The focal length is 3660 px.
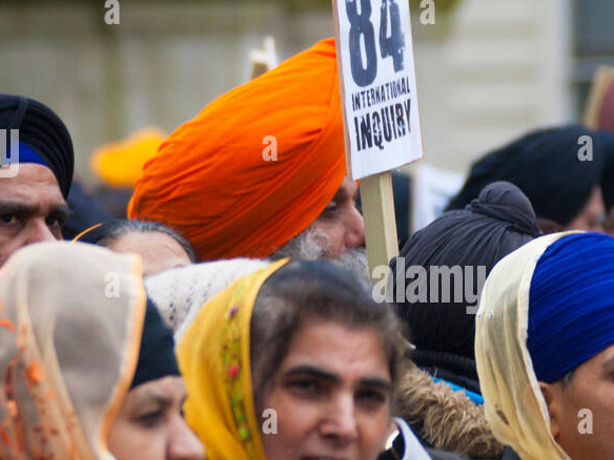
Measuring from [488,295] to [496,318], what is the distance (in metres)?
0.14

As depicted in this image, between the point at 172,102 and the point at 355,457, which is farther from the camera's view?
the point at 172,102

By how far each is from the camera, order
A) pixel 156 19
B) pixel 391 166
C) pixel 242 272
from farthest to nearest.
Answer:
1. pixel 156 19
2. pixel 391 166
3. pixel 242 272

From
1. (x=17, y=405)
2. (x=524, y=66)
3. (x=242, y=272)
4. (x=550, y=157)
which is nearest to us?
(x=17, y=405)

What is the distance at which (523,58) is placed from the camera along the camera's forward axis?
3417 centimetres

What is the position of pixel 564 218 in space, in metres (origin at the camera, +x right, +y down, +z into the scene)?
(0.77, -0.03, 10.98)

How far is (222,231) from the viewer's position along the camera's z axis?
9642 mm

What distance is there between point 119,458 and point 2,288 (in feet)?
0.89

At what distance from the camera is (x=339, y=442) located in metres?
5.26

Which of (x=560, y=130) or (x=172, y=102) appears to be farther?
(x=172, y=102)

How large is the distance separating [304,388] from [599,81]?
1020 cm

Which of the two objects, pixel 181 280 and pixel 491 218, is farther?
pixel 491 218

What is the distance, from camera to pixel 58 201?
28.0 ft

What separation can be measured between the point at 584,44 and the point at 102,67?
9.14 metres

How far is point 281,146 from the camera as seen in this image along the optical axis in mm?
9392

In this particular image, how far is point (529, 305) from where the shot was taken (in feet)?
21.9

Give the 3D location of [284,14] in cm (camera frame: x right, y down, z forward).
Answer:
(-17, -160, 2719)

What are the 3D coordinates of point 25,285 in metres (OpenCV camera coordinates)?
(-0.37, 0.07, 4.80)

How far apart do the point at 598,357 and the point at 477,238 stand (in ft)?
4.72

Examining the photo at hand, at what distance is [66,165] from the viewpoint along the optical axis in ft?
30.0

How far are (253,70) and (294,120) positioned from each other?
1989 millimetres

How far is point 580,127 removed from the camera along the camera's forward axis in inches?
487

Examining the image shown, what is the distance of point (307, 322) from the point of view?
5.32m
